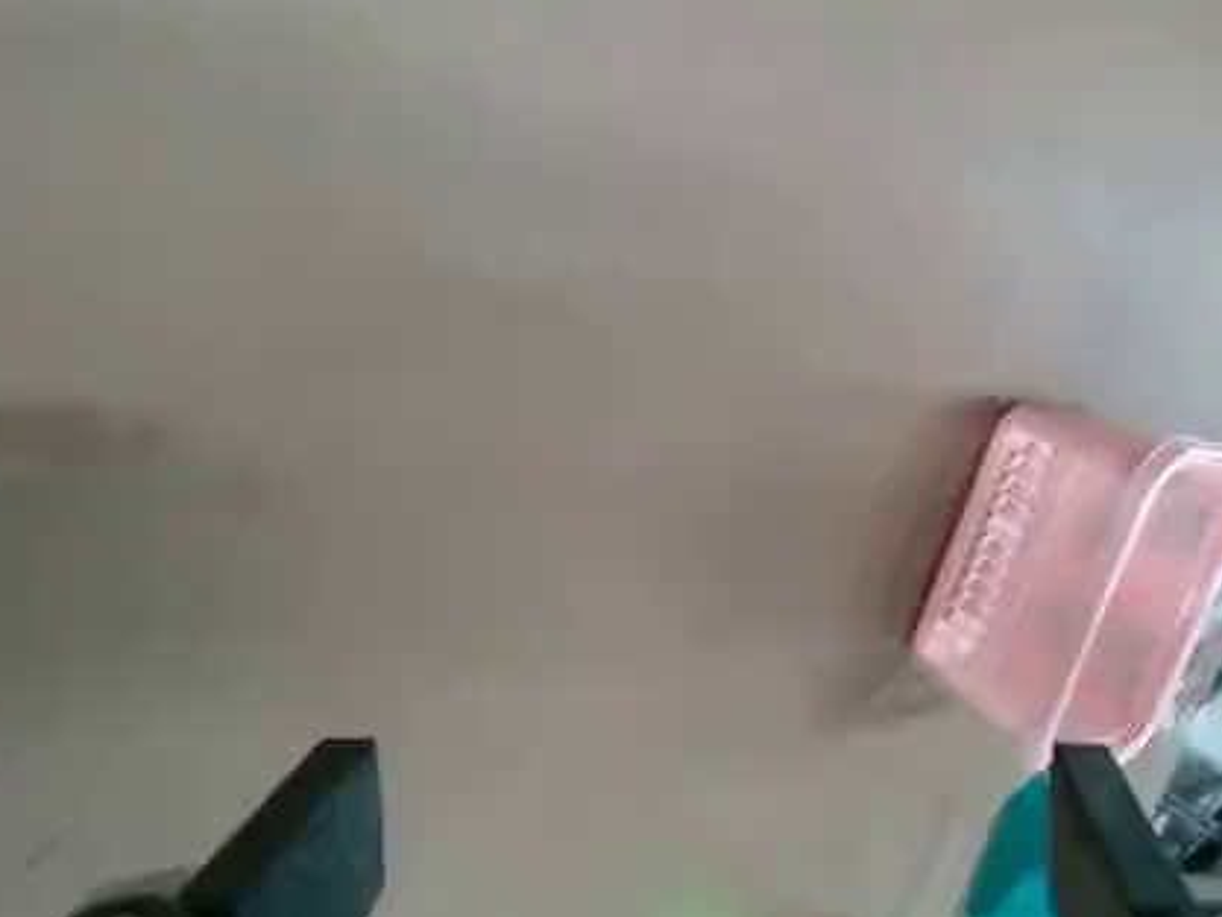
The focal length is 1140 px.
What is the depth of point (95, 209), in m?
0.428
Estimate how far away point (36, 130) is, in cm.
40.6
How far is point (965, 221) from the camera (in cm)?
78.6
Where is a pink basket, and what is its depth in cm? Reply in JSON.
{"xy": [1091, 546], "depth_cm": 82.3}
